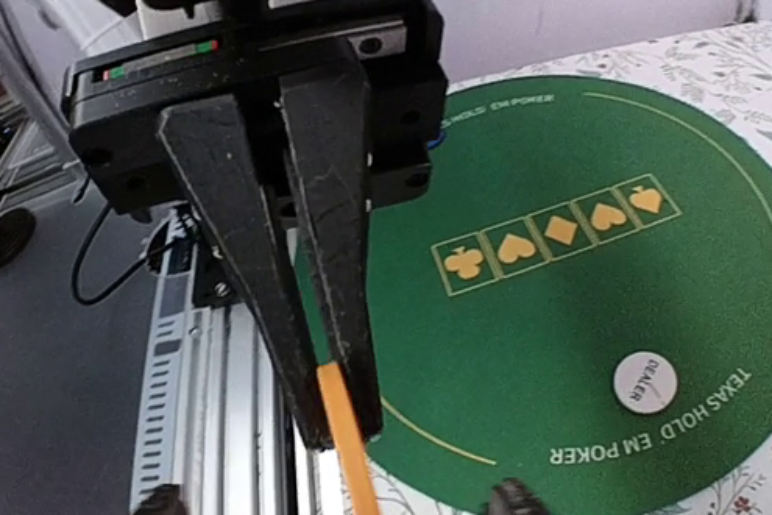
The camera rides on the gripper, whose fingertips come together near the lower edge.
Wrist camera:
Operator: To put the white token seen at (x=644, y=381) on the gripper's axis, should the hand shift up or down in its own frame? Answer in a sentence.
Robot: To aim directly at the white token seen at (x=644, y=381), the end effector must shift, in its own frame, down.
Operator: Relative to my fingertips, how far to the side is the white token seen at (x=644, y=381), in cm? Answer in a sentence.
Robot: The TCP must translate sideways to align with the white token seen at (x=644, y=381), by 22.0 centimetres right.
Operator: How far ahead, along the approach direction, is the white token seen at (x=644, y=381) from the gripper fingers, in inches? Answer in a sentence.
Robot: Along where the gripper points, the separation between its tips and the white token seen at (x=644, y=381) is 7.2 inches.
